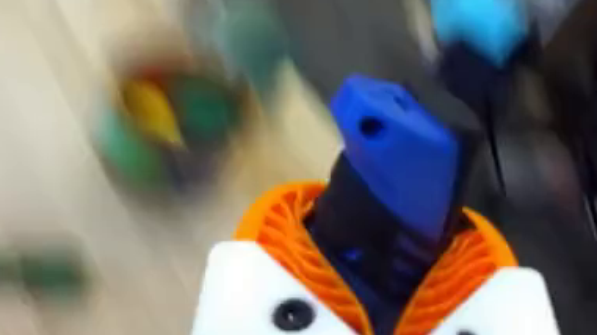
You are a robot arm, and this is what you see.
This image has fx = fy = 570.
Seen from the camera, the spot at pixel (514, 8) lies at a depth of 6 ft.
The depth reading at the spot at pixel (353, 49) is 10 ft.
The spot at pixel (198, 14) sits 2 ft from the camera.
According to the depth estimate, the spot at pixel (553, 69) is 10 ft from the camera.
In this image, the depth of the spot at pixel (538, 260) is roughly 8 ft.
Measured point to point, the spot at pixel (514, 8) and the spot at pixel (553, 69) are 5 ft apart.
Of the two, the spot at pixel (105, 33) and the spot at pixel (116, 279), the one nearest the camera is the spot at pixel (116, 279).
